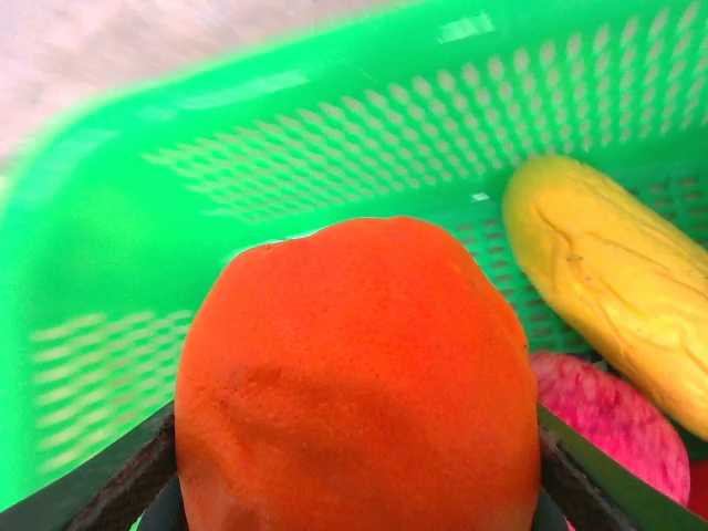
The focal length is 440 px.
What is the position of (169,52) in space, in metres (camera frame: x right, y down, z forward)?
(-0.106, -0.123, 0.253)

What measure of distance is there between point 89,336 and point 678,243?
21.6 centimetres

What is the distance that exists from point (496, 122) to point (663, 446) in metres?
0.114

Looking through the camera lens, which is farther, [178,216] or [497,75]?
[178,216]

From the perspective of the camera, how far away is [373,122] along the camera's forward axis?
144 millimetres

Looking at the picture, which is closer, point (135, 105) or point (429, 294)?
point (429, 294)

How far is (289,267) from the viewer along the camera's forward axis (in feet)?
0.250

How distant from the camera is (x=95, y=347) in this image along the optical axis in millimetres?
171

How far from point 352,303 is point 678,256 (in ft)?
0.426

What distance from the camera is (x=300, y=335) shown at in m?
0.067

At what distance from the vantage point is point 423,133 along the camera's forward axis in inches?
5.99

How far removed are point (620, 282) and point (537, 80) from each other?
7.0 cm

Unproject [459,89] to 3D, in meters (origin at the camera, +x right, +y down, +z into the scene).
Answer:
(0.033, -0.053, 0.133)

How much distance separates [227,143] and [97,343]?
0.316 feet

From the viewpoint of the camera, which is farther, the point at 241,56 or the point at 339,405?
the point at 241,56

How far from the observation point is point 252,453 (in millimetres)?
64

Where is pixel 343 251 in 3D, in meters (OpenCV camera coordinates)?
(-0.001, -0.002, 0.076)

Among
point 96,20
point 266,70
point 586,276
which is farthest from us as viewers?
point 96,20

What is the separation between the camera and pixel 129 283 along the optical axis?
18.3 cm

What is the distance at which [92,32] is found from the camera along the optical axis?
0.268 m

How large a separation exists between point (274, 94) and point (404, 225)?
0.070m

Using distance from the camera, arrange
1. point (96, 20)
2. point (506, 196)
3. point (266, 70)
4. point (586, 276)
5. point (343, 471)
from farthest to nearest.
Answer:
point (96, 20) > point (506, 196) > point (586, 276) > point (266, 70) > point (343, 471)

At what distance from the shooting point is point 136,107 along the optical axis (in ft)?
0.448
